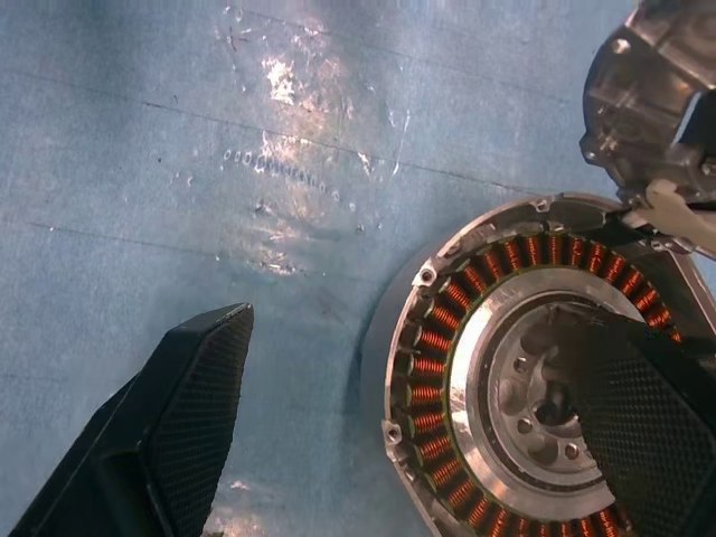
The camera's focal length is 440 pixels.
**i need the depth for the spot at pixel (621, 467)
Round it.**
0.08 m.

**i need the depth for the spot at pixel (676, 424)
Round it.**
0.06 m.

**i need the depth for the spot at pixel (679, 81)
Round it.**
0.09 m.

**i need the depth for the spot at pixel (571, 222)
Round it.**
0.13 m.

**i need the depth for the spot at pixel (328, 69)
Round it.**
0.14 m.

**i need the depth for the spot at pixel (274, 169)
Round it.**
0.13 m.

